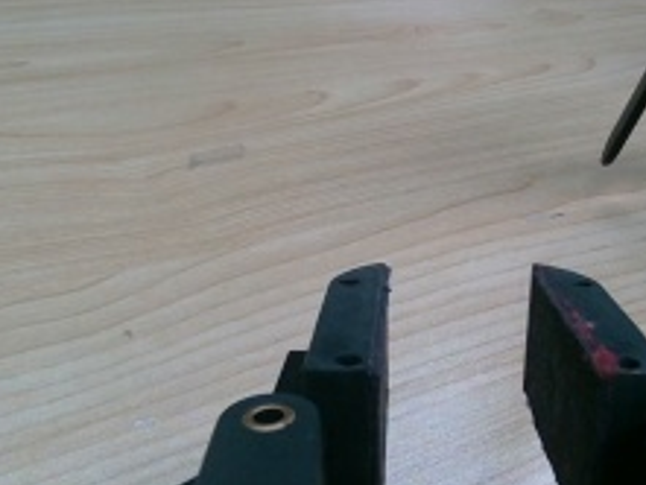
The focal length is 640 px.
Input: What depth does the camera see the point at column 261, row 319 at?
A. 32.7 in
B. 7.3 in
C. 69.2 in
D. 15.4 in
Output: B
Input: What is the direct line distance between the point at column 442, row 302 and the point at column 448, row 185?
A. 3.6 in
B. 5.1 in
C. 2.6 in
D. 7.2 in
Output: C
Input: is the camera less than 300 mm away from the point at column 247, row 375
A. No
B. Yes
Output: B
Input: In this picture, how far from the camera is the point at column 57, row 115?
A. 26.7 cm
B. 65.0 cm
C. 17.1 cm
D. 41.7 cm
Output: A
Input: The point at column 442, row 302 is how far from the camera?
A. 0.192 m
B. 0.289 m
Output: A
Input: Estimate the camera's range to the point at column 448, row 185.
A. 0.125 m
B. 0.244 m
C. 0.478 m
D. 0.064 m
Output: B
